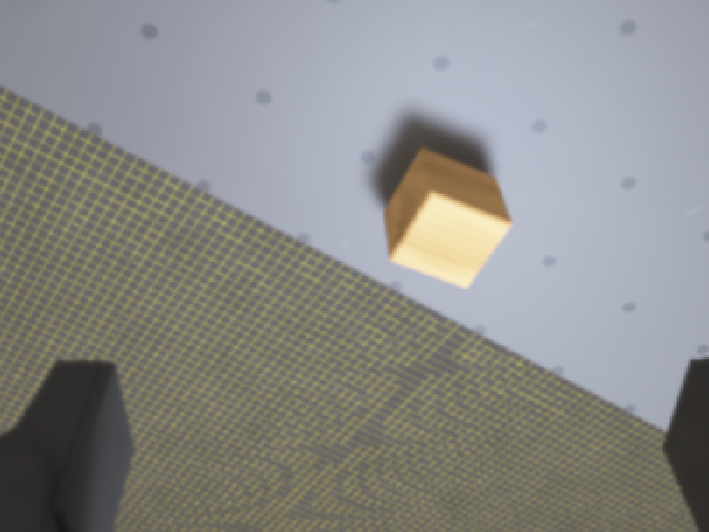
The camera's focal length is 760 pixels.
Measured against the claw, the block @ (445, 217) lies right.
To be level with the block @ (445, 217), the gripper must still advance 3.2 inches.
